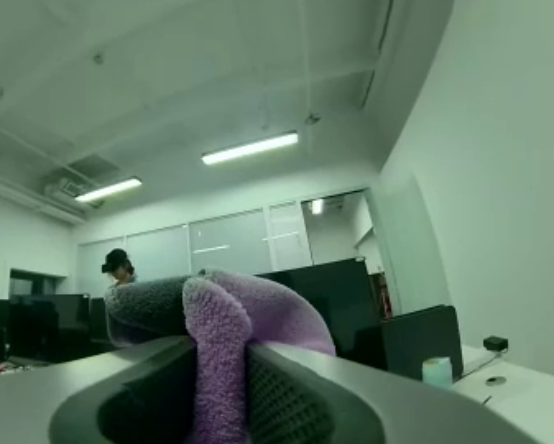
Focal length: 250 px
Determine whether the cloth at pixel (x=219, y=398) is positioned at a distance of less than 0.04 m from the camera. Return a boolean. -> False
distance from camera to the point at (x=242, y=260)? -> Roughly 3.58 m.
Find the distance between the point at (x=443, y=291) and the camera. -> Looks like 2.28 m.
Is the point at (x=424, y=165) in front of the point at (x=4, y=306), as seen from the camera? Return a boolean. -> False
